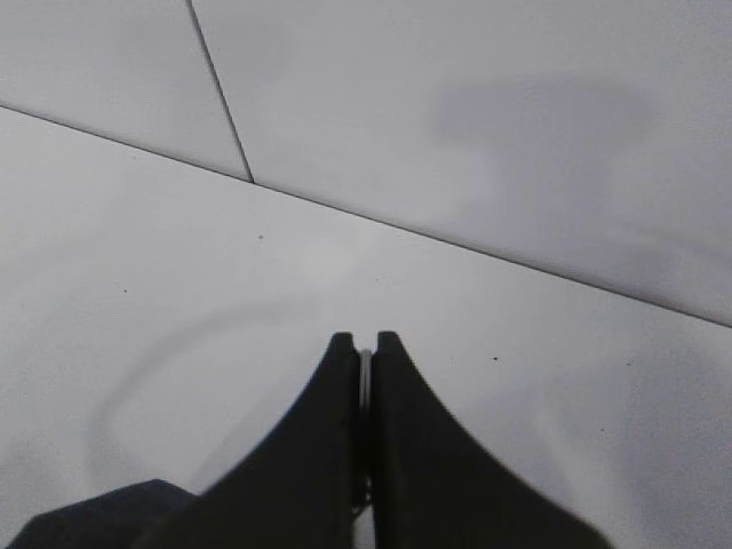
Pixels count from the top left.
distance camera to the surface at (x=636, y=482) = 11 inches.
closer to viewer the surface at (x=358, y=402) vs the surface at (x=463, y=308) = The surface at (x=358, y=402).
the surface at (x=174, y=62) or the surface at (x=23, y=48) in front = The surface at (x=174, y=62).
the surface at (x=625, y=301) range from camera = 13 inches.
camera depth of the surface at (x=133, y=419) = 12 inches.
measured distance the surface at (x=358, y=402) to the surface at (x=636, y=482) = 9 inches.
